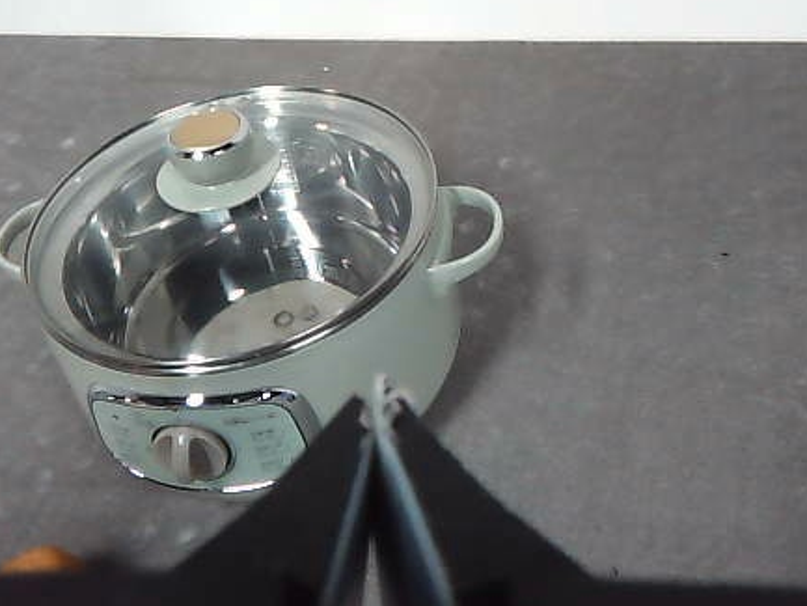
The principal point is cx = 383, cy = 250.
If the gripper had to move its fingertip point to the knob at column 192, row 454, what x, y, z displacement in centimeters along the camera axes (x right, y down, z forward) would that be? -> (-9.6, 7.7, 29.0)
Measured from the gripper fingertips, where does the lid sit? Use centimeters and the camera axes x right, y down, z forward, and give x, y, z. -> (-10.1, -4.2, 43.2)
